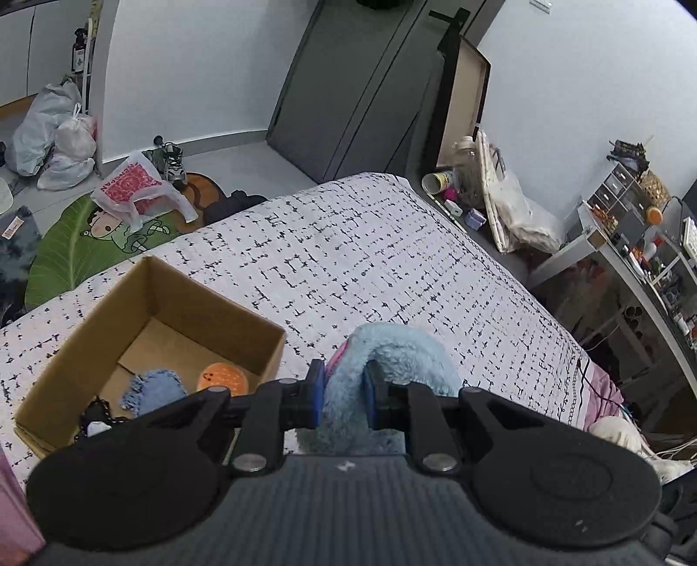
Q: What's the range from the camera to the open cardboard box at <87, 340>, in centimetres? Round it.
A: Depth: 20 centimetres.
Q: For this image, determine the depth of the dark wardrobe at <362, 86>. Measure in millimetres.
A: Its depth is about 1186 millimetres.
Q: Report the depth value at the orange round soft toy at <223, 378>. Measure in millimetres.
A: 273 millimetres, roughly.
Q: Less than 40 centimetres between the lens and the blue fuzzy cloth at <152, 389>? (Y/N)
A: Y
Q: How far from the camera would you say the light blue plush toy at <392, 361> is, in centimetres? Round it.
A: 15 centimetres.
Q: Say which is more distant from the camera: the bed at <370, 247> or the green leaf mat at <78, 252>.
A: The green leaf mat sits farther back.
